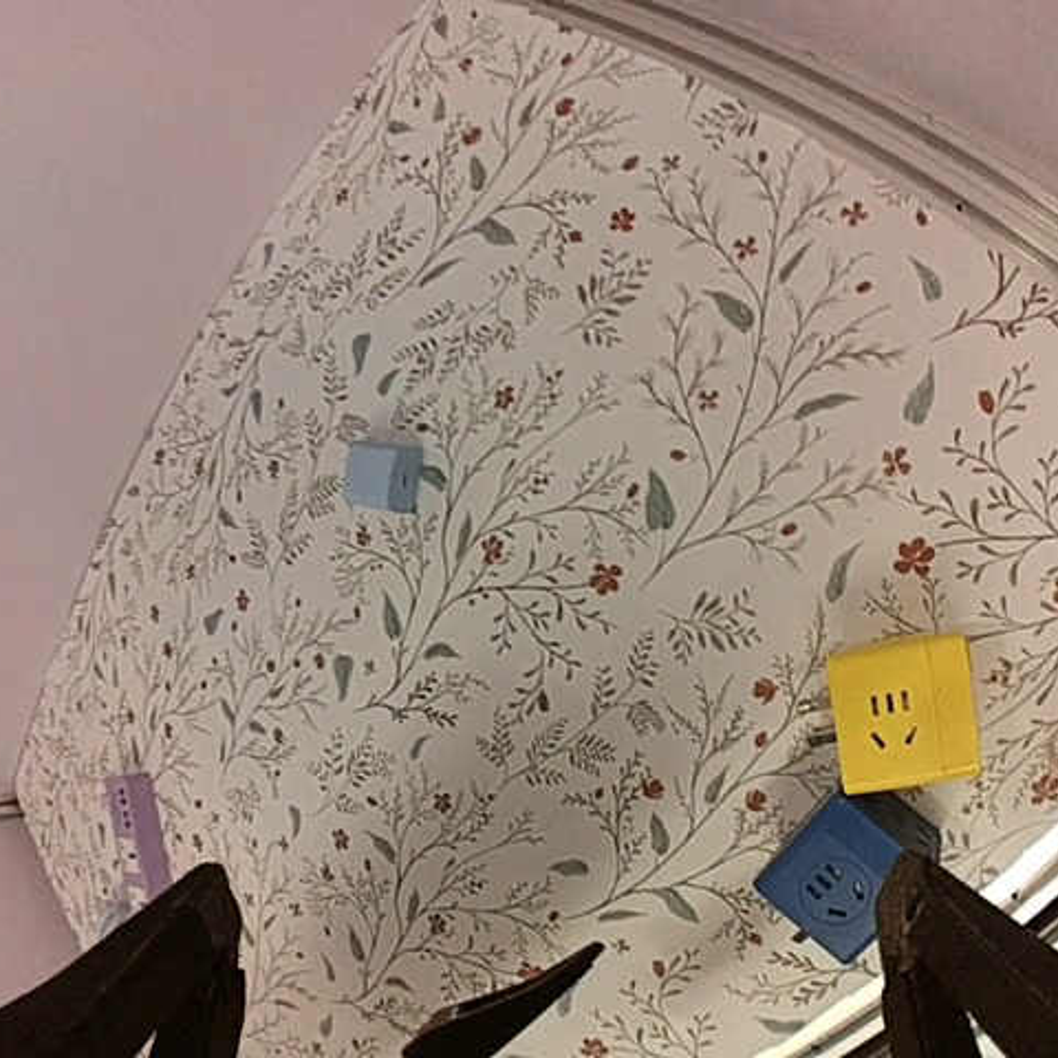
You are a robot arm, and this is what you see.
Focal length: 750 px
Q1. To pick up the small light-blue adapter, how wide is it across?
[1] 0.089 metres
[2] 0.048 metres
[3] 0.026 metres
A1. [2] 0.048 metres

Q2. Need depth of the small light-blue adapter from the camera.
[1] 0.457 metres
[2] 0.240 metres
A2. [1] 0.457 metres

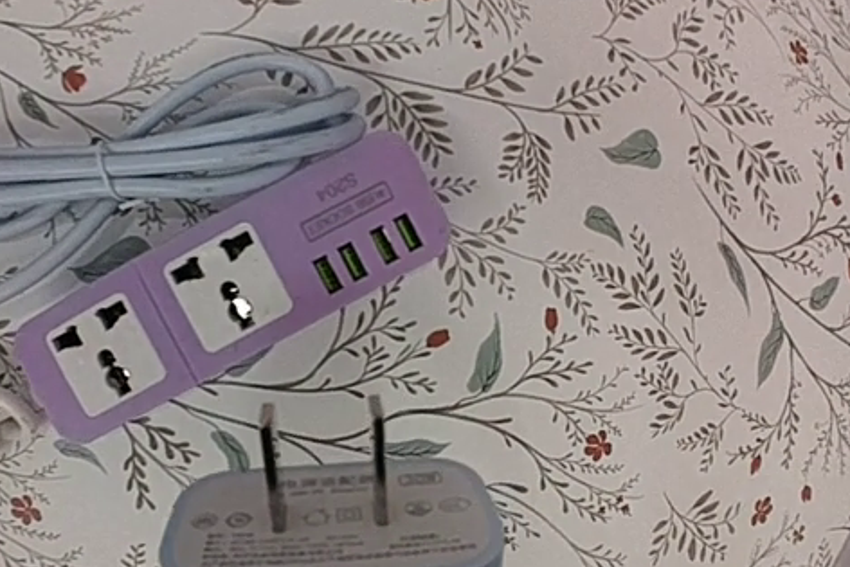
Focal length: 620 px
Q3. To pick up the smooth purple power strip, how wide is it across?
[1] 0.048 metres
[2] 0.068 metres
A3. [1] 0.048 metres

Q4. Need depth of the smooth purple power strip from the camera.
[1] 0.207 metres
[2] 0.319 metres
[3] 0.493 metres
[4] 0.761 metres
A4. [1] 0.207 metres

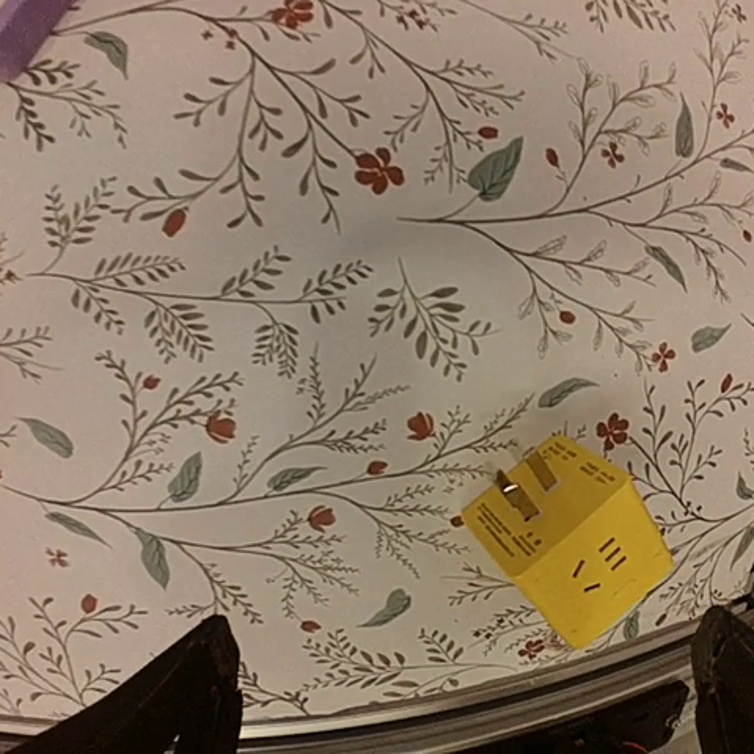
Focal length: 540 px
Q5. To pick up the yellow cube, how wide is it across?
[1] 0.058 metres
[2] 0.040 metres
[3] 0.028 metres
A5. [1] 0.058 metres

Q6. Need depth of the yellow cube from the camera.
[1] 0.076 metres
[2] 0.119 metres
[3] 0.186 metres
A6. [3] 0.186 metres

